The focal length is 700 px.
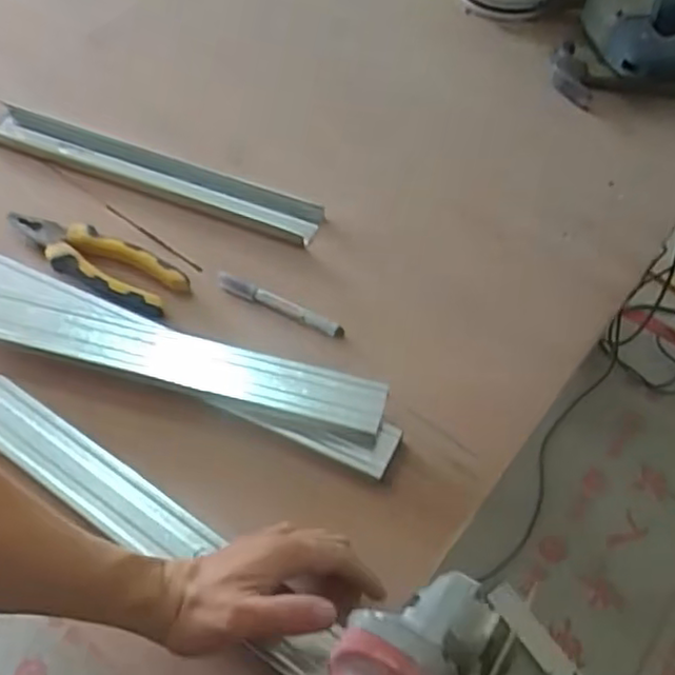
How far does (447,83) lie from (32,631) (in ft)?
3.626

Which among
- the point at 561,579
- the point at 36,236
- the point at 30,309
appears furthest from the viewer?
the point at 561,579

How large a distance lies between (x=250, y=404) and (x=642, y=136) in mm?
570

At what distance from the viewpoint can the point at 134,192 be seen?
744 mm

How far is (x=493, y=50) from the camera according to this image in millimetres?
983

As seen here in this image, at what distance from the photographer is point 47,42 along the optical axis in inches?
34.61

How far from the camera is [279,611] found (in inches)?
16.30

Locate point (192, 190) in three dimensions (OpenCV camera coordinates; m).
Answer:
(-0.148, -0.150, 0.738)

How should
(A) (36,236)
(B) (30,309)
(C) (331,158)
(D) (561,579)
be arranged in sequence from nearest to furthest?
(B) (30,309) < (A) (36,236) < (C) (331,158) < (D) (561,579)

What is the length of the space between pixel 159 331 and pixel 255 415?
118 millimetres

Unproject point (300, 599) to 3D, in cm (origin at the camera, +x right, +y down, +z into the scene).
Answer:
(-2.2, 15.8, 42.0)

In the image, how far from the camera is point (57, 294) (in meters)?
0.644

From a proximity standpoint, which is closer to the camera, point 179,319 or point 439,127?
point 179,319

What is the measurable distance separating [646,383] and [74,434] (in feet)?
4.158

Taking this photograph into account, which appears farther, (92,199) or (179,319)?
(92,199)

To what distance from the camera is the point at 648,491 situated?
1.340 meters

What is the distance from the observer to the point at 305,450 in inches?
22.62

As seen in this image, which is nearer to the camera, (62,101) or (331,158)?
(62,101)

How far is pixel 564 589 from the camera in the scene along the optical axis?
124.2 cm

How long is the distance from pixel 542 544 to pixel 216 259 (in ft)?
2.984

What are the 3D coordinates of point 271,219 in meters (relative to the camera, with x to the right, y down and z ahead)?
(-0.066, -0.119, 0.720)

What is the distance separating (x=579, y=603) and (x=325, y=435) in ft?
2.926

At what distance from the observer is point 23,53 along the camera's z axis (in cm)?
89.0
